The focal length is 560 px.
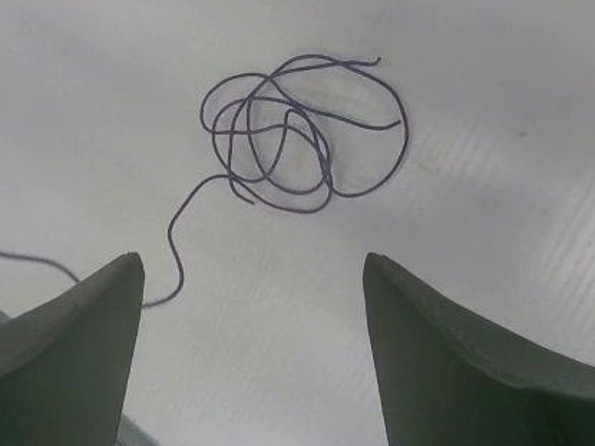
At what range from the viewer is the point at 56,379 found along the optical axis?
8.6cm

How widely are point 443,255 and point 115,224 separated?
7.84 inches

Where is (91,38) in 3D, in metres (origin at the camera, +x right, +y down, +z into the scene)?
(-0.132, -0.118, 0.344)

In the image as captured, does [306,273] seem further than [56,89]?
No

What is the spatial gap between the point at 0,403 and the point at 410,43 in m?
0.254

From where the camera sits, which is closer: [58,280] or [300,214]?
[300,214]

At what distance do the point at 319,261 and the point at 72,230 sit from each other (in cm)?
17.2

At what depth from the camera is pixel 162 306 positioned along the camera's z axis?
338 mm

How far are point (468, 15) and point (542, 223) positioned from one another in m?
0.103

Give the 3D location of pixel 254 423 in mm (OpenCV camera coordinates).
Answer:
(-25, 115, 321)

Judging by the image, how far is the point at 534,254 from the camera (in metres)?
0.264

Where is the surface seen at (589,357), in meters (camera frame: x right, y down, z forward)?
(0.129, 0.060, 0.259)

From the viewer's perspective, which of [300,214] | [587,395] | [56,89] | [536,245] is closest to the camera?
[587,395]

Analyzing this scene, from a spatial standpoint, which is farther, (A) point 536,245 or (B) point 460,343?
(A) point 536,245

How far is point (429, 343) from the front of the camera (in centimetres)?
9.8

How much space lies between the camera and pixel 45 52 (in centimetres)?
35.8

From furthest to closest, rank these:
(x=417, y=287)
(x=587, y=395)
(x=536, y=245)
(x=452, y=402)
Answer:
(x=536, y=245)
(x=417, y=287)
(x=452, y=402)
(x=587, y=395)

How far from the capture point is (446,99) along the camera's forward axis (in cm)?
27.2

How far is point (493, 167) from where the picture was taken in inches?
10.51

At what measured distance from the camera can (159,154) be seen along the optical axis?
33.1 centimetres

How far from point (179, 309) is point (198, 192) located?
0.071 m

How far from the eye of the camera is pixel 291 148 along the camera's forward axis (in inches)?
11.88

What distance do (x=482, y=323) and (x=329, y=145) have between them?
0.661 ft
